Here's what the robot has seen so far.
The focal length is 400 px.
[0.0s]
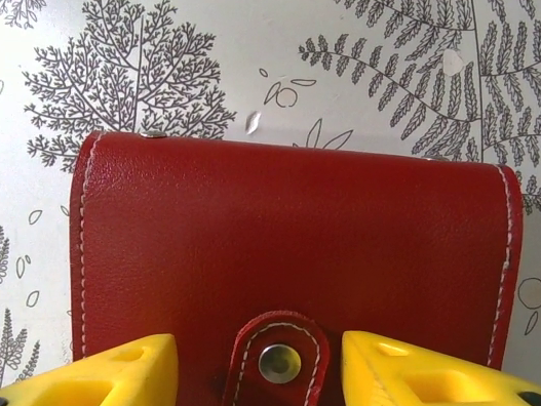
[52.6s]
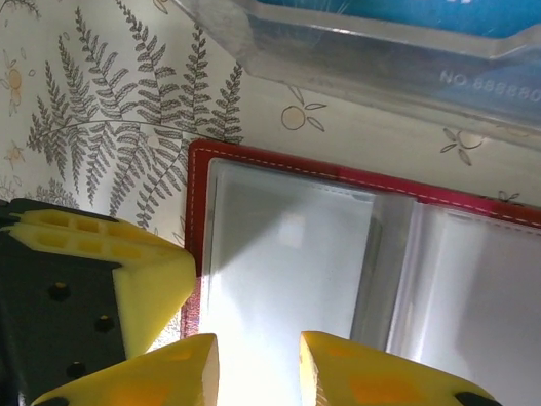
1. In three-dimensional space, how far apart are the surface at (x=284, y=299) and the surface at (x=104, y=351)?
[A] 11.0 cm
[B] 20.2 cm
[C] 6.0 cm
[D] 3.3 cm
[C]
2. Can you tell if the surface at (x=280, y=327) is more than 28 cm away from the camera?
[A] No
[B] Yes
[A]
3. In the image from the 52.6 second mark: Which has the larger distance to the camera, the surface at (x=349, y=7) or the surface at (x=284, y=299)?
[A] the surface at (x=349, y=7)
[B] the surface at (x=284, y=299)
[B]
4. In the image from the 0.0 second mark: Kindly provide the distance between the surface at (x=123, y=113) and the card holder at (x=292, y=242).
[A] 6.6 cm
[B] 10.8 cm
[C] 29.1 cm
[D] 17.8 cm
[A]
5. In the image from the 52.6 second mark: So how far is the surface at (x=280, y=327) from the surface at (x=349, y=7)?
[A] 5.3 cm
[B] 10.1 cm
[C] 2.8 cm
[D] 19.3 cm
[B]
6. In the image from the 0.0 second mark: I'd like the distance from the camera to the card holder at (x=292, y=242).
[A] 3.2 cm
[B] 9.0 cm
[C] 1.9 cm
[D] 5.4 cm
[B]
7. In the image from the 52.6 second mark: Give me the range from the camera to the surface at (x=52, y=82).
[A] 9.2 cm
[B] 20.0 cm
[B]
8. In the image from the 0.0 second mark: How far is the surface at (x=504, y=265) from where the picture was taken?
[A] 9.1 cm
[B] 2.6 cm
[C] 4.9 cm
[A]
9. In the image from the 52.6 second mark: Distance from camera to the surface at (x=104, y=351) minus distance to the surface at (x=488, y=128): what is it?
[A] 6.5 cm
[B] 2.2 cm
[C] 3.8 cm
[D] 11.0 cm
[B]
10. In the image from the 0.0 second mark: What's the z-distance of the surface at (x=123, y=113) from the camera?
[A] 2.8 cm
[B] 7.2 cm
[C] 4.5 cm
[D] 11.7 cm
[D]
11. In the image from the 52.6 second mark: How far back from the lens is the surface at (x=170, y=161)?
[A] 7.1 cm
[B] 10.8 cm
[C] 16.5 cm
[C]
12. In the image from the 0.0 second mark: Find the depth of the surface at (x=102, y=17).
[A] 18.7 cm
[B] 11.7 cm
[B]
